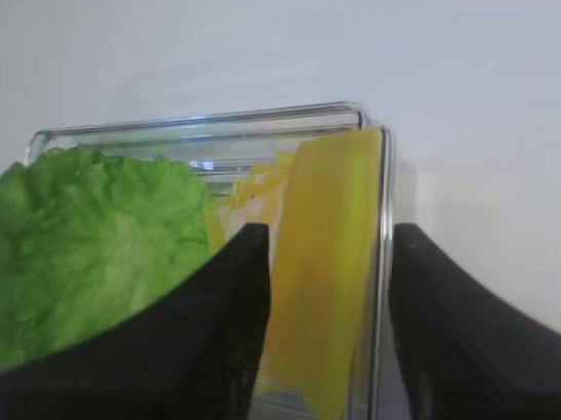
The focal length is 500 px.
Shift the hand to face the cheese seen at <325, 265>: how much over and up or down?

0.001 m to the left, then 0.029 m down

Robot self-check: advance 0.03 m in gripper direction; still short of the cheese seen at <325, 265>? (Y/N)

Y

